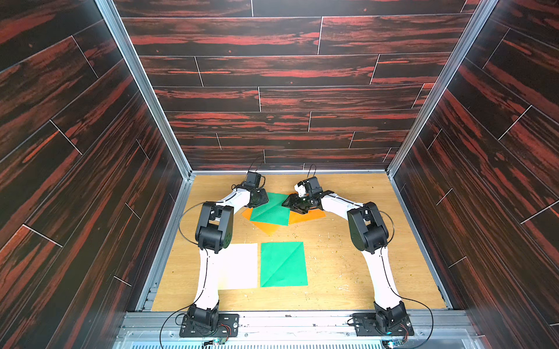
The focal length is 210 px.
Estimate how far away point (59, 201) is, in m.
0.542
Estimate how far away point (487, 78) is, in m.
0.681
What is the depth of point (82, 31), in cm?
60.8
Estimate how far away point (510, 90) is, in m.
0.612
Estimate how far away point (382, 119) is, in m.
0.992
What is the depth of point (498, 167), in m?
0.646
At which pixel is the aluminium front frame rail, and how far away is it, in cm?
(138, 329), 74.2 cm
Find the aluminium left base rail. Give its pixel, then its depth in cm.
(146, 303), 82.3 cm
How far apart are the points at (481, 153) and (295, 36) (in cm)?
73.1
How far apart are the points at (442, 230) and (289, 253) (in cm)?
63.2
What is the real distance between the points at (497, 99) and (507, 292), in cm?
57.8
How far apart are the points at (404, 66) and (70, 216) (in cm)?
119.3
